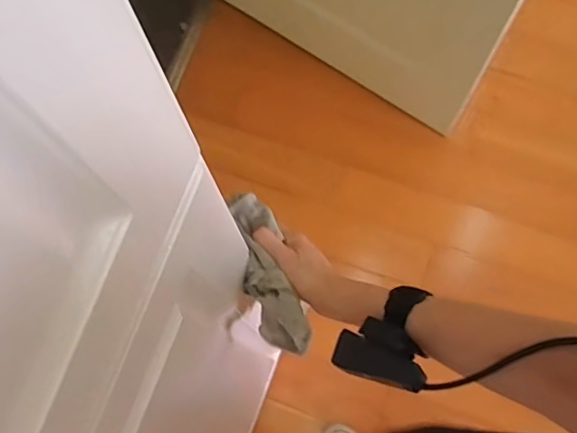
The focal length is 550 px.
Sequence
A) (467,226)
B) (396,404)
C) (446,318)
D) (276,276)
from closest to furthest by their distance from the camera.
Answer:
1. (446,318)
2. (276,276)
3. (396,404)
4. (467,226)

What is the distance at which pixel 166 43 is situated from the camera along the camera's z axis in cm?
197.0

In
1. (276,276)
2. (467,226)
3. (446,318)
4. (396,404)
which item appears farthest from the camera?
(467,226)

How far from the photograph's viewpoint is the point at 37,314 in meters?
0.186

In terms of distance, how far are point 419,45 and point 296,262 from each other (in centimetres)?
99.3

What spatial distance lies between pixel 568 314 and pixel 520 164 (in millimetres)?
431

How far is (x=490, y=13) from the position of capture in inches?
46.15

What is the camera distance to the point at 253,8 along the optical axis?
1584 mm

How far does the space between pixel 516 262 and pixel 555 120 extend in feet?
1.465

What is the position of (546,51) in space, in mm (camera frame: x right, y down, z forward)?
(716, -450, 1611)

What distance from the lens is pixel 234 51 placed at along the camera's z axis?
164.8 cm

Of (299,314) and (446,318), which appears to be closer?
(446,318)

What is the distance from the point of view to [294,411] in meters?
1.339

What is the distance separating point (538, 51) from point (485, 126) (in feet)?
0.876

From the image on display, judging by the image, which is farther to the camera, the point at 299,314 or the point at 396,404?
the point at 396,404

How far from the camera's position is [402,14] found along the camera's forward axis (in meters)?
1.309

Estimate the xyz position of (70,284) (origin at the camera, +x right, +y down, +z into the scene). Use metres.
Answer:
(-0.081, 0.026, 0.199)

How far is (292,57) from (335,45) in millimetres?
160

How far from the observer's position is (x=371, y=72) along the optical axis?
1.491 m

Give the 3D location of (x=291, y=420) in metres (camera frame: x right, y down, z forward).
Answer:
(0.006, 0.515, 1.332)

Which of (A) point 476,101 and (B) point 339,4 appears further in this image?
(A) point 476,101

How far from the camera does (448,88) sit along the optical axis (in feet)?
4.527

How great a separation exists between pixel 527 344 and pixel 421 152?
123.1 cm
